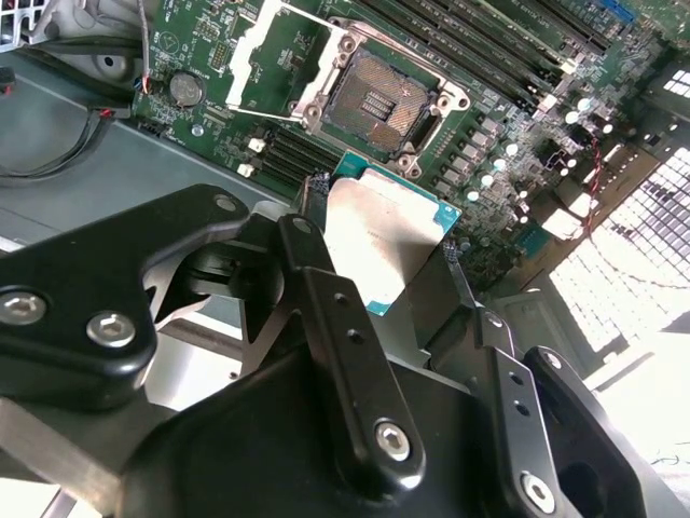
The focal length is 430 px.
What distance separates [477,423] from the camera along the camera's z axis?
0.084 metres

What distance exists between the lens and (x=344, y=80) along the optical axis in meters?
0.266

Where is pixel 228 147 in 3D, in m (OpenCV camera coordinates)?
(-0.081, -0.077, 0.298)

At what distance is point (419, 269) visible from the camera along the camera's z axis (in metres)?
0.157

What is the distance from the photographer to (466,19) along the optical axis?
0.246 metres

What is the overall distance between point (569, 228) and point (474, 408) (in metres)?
0.249

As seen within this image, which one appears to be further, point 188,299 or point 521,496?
point 188,299

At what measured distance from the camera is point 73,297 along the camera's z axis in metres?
0.065

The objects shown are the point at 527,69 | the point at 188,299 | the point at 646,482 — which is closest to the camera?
the point at 646,482

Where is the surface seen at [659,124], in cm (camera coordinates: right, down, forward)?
(19.8, -8.3, 26.5)

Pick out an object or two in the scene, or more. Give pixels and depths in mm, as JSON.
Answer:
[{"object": "cpu", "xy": [394, 244], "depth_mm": 151}]

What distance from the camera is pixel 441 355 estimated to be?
0.124 meters

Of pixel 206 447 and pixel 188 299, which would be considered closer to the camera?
pixel 206 447

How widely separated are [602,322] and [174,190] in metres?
0.271

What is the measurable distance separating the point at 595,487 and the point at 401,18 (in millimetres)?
246

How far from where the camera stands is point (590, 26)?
0.807ft

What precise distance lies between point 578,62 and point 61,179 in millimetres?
303

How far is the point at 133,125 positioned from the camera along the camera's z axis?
28.7cm
